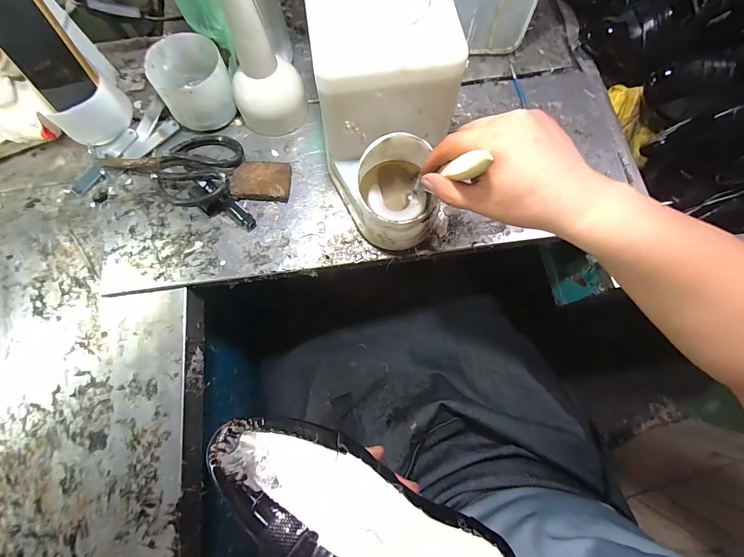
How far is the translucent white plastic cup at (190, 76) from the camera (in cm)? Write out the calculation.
Opposite edges: (164, 37), (224, 127)
Actual size: about 13.8 cm
Apparent size = sqrt((224 - 164)^2 + (127 - 37)^2) = 108 px
Focal length: about 320 px
Distance = focal length * actual size / apparent size = 320 * 13.8 / 108 = 40.9 cm
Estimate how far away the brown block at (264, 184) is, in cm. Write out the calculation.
Opposite edges: (229, 179), (291, 183)
Actual size: about 7.7 cm
Apparent size = sqrt((291 - 229)^2 + (183 - 179)^2) = 62 px
Distance = focal length * actual size / apparent size = 320 * 7.7 / 62 = 39.7 cm
